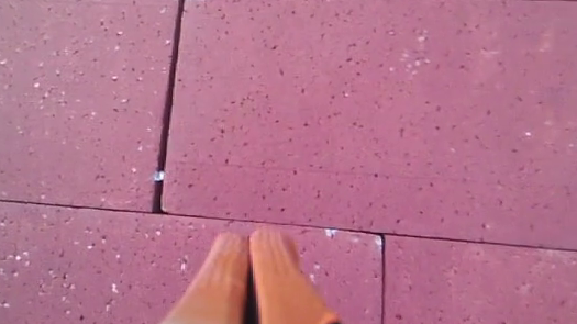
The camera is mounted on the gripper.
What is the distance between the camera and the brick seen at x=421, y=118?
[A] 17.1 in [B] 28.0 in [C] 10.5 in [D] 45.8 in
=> C
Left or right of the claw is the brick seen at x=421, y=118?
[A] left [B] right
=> B
